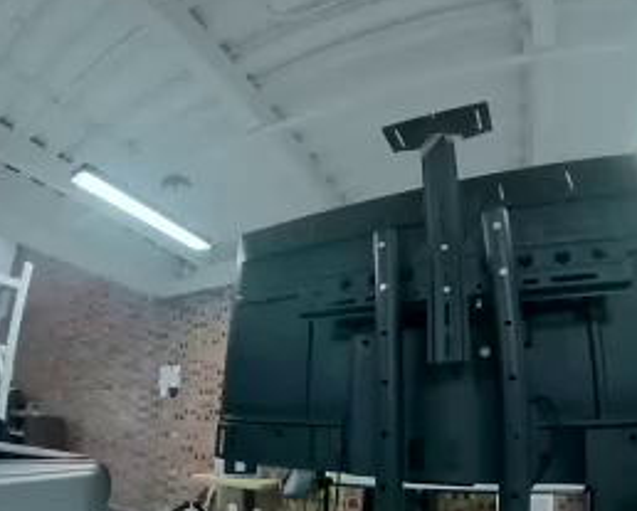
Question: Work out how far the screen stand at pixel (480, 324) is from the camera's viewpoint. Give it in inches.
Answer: 26.3in

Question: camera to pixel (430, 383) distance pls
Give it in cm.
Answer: 66.3cm

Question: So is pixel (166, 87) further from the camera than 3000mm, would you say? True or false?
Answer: false

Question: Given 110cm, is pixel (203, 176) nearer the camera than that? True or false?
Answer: false

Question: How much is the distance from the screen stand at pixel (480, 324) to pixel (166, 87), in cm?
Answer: 208.7cm

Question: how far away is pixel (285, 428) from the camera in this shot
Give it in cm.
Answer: 77.6cm

